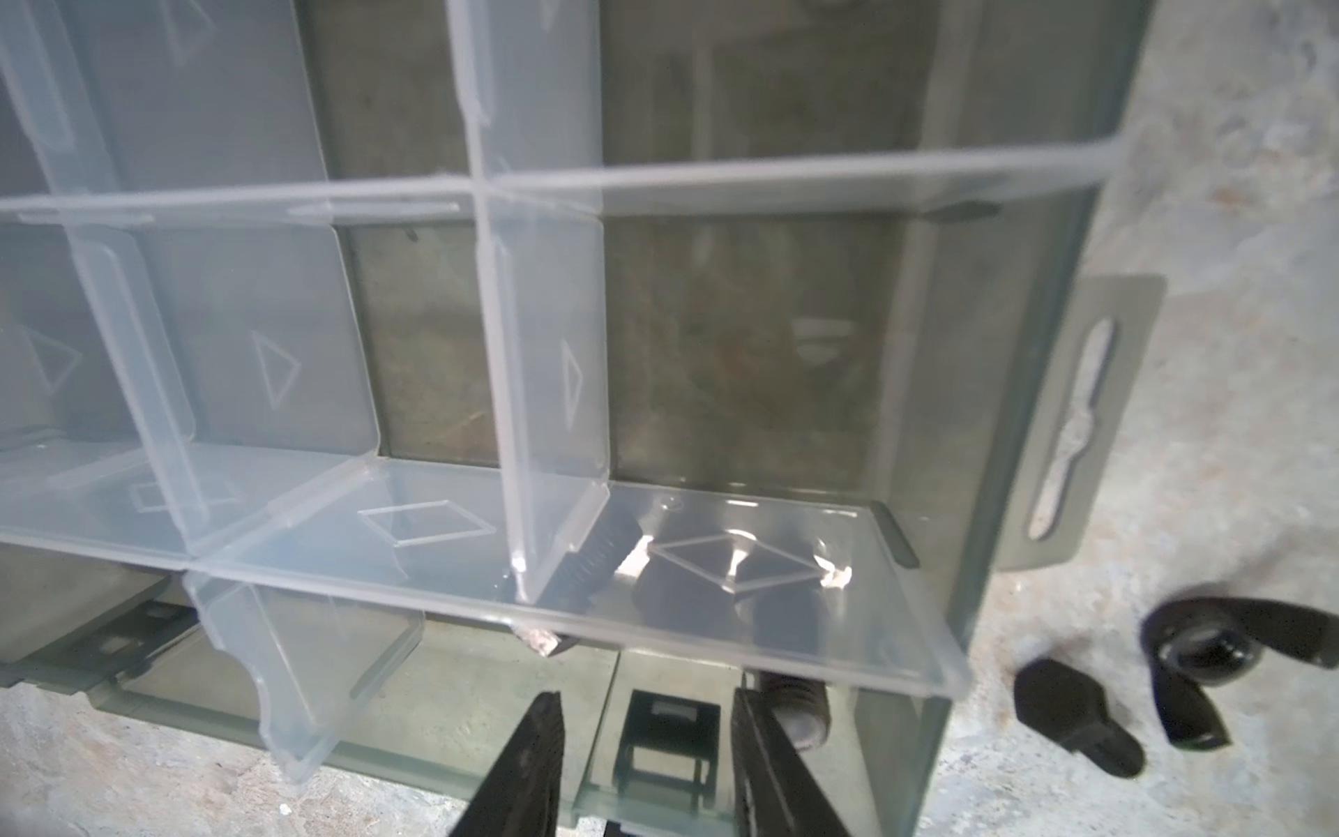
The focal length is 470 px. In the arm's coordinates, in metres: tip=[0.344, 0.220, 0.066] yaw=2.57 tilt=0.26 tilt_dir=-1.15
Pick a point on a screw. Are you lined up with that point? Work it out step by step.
Screw: at (1072, 713)
Spot straight below the gripper: (691, 565)
Error right in the picture ≈ 0.103 m
Error up in the picture ≈ -0.024 m
Picture right, in the arm's axes = (cos(yaw), sin(yaw)) = (cos(2.57), sin(2.57)) = (-0.841, 0.541)
Picture up, in the arm's axes = (-sin(yaw), cos(yaw)) = (-0.541, -0.841)
Move = error right × picture right + error up × picture up = 0.103 × (-0.841, 0.541) + (-0.024) × (-0.541, -0.841) = (-0.074, 0.076) m
Goal = tip + move = (0.344, 0.220) + (-0.074, 0.076) = (0.270, 0.296) m
Length of the move = √((-0.074)² + 0.076²) = 0.106 m
Lined up (within 0.02 m)? 0.106 ≥ 0.02, so no
